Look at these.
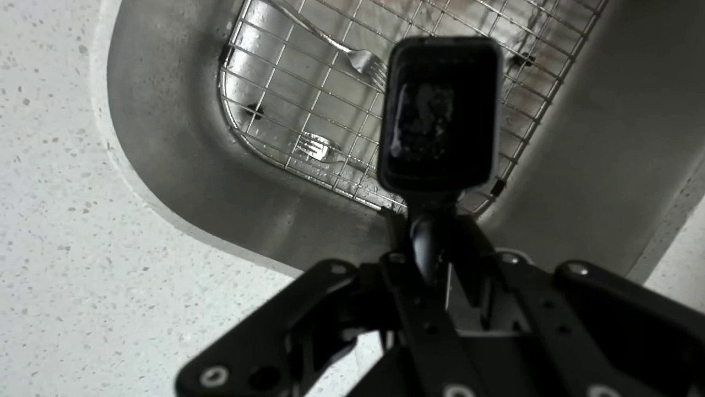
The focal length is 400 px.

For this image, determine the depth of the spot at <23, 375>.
About 26 cm

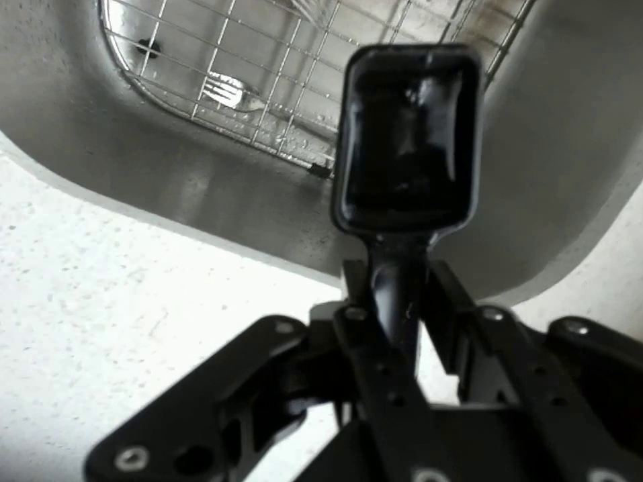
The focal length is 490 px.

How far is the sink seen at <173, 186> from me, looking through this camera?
About 35 cm

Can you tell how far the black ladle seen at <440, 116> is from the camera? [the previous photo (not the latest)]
About 14 cm

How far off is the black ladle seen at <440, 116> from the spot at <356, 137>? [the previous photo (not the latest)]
About 34 cm

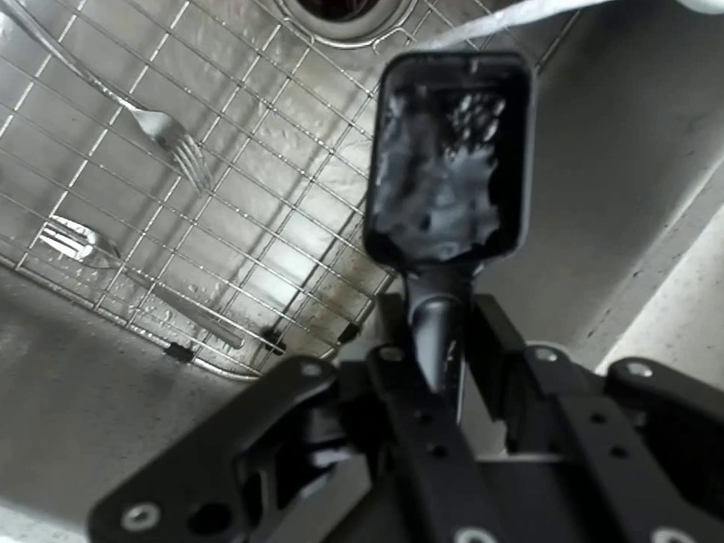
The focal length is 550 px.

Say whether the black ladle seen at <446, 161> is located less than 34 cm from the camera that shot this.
Yes

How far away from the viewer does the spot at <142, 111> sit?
About 40 cm

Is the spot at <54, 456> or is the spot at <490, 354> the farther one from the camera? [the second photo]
The spot at <54, 456>

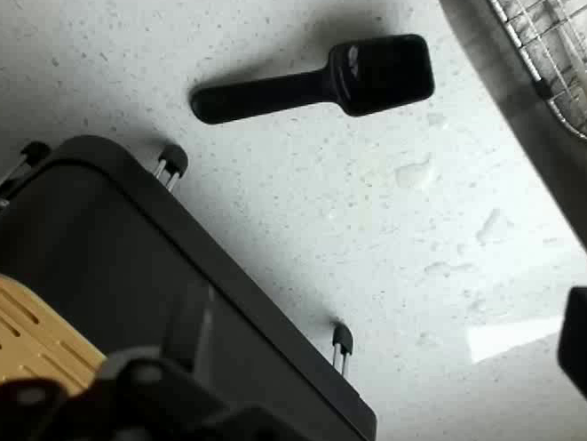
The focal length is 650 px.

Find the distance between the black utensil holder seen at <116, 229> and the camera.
About 32 cm

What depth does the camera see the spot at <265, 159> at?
About 43 cm

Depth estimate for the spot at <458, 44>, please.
About 38 cm

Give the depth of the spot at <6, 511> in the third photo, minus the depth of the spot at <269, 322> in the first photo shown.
14 cm

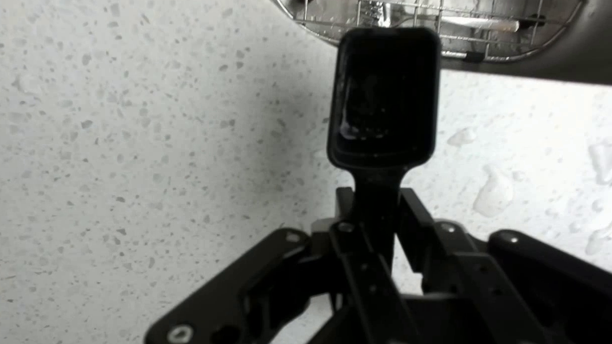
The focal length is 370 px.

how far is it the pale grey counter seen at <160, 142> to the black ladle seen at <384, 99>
About 11 cm

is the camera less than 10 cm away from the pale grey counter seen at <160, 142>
No

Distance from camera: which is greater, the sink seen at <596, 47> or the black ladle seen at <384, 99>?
The sink

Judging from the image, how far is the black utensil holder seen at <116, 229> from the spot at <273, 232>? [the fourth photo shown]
About 16 cm

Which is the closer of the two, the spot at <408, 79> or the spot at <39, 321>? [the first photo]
The spot at <408, 79>

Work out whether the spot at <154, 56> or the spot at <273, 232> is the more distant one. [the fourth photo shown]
The spot at <273, 232>

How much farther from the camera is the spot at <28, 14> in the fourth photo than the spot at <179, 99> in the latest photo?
22 cm

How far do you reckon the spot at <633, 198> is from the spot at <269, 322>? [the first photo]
About 37 cm

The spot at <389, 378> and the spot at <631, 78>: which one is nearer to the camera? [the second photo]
The spot at <389, 378>

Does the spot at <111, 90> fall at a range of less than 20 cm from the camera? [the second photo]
No

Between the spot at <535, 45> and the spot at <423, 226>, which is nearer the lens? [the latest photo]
The spot at <423, 226>

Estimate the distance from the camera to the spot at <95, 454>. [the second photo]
About 8 cm

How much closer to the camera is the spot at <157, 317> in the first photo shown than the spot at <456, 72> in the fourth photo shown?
12 cm

